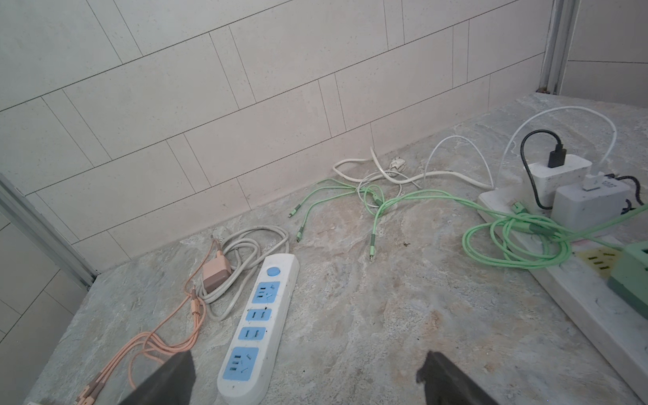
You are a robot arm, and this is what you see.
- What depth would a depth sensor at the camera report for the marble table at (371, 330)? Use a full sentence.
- Looking through the camera, the marble table at (371, 330) is about 302 millimetres away.
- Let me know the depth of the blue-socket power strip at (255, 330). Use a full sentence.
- Looking through the camera, the blue-socket power strip at (255, 330) is about 306 millimetres away.
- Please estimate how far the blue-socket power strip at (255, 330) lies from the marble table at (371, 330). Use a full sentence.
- The distance from the blue-socket power strip at (255, 330) to the marble table at (371, 330) is 134 millimetres.
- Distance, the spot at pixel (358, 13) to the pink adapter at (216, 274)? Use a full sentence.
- The spot at pixel (358, 13) and the pink adapter at (216, 274) sit about 513 millimetres from each other.
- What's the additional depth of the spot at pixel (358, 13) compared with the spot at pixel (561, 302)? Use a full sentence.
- The front-to-back separation from the spot at pixel (561, 302) back to the spot at pixel (358, 13) is 246 millimetres.
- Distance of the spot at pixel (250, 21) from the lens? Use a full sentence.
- From the lens, the spot at pixel (250, 21) is about 477 millimetres away.
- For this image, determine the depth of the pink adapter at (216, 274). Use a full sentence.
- Along the camera's viewing axis, the pink adapter at (216, 274) is 406 millimetres out.
